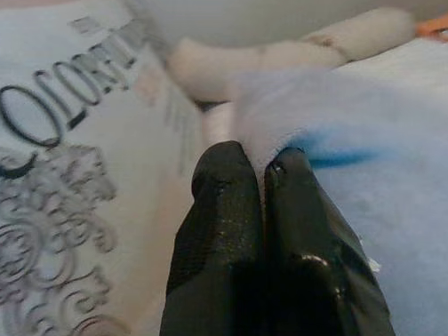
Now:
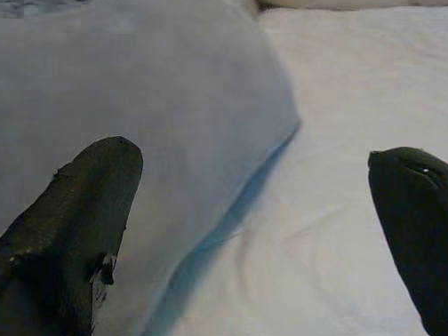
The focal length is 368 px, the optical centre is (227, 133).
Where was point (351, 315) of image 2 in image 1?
out of view
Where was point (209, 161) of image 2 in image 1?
out of view
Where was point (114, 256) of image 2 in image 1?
on the gripper
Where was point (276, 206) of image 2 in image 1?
out of view
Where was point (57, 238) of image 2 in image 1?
on the gripper
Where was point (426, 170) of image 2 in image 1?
on the gripper
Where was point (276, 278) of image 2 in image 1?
out of view
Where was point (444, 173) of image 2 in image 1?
on the gripper
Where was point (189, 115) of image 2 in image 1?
out of view
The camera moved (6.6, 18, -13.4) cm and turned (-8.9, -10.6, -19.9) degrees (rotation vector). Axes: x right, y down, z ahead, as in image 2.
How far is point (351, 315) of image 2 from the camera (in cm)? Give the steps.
In image 1: out of view, so can't triangulate
Estimated depth ≈ 28.7 cm
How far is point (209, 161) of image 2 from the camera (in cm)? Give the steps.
In image 1: out of view, so can't triangulate
Estimated depth ≈ 32.4 cm
